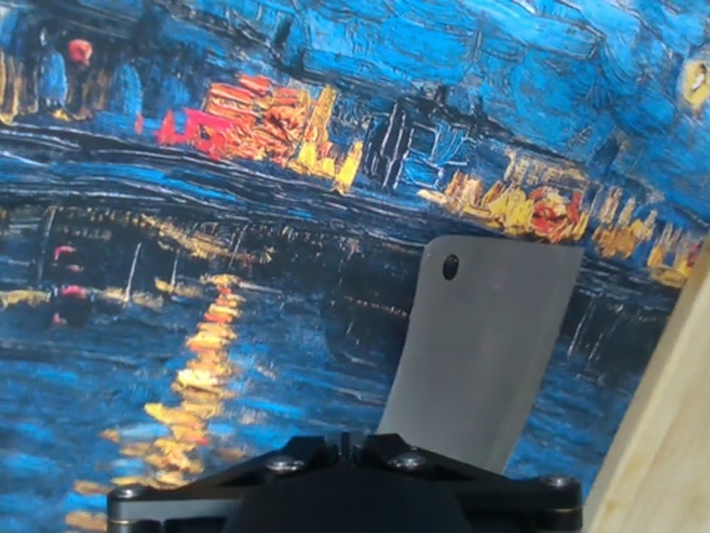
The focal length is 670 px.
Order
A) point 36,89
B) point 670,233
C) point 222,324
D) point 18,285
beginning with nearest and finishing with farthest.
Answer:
point 36,89, point 18,285, point 222,324, point 670,233

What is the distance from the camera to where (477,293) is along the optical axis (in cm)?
31.6

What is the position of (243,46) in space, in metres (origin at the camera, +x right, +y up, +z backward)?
(-0.042, 0.083, -0.254)

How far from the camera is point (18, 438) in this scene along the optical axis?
28.2 centimetres

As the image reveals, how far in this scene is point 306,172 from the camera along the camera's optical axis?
27.8 cm

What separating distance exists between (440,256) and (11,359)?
18.4cm

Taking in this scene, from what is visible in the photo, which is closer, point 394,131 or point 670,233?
point 394,131

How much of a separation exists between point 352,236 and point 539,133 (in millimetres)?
96

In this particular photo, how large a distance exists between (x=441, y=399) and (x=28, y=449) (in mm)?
186

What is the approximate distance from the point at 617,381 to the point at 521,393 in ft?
0.192

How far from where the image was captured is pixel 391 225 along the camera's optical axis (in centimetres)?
29.5

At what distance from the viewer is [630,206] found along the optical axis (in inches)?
12.78

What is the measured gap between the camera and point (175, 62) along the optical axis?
24.9 centimetres

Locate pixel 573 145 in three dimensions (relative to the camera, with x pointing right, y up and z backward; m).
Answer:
(0.101, 0.056, -0.308)

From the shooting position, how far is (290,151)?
27.2cm

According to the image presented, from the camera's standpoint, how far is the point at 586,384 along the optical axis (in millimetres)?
357

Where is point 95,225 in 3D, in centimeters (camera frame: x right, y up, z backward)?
(-10.1, 1.6, -26.2)

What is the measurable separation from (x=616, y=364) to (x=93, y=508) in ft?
0.879

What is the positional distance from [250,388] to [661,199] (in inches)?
8.53

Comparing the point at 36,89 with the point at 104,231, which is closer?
the point at 36,89

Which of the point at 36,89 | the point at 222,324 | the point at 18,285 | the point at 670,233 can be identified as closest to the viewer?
the point at 36,89

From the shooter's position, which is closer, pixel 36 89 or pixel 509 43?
pixel 36 89

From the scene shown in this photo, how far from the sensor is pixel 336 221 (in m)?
0.289
